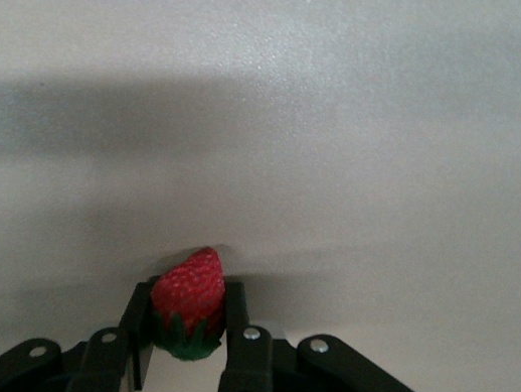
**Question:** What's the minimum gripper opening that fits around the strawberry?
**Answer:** Best guess: 2.6 centimetres.

